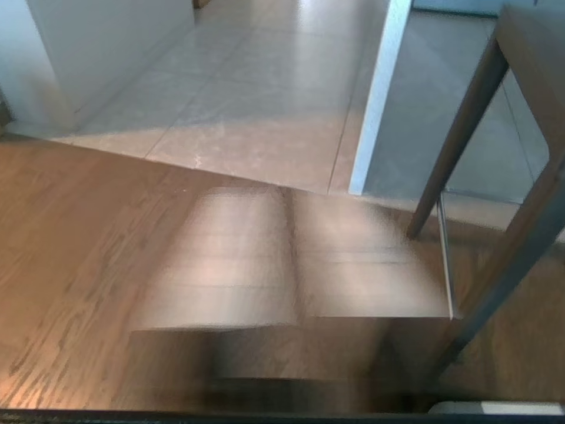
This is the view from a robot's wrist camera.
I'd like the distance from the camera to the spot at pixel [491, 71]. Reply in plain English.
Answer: The z-distance from the camera to the spot at pixel [491, 71] is 72.4 cm.
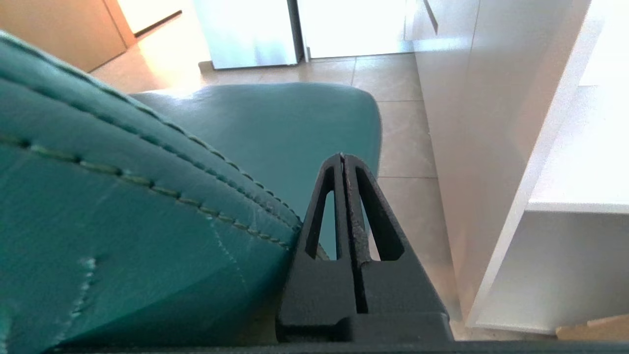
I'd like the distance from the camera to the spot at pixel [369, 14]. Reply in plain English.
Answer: The z-distance from the camera to the spot at pixel [369, 14] is 178.5 cm.
